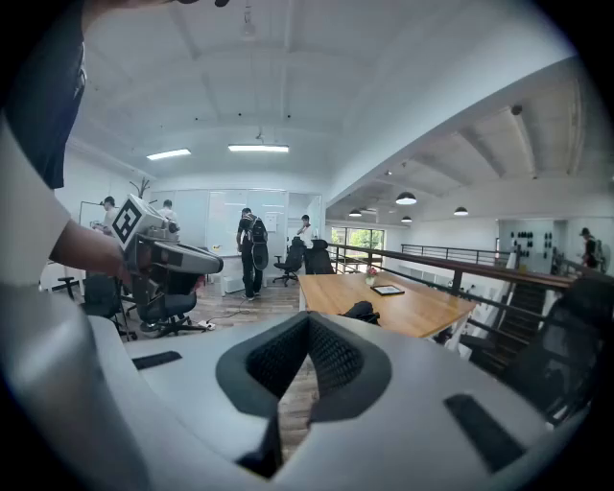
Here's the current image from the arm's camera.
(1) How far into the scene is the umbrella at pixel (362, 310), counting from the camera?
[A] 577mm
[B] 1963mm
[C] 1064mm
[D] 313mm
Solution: A
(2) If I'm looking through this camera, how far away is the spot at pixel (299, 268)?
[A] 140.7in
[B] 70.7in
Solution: A
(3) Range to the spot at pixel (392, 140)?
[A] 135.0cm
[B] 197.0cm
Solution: A
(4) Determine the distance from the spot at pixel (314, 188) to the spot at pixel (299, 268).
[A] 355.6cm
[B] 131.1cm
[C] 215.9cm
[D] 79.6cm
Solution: C
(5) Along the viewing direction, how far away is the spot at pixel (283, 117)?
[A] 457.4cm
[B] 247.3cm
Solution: B
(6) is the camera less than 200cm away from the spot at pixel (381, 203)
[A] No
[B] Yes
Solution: A
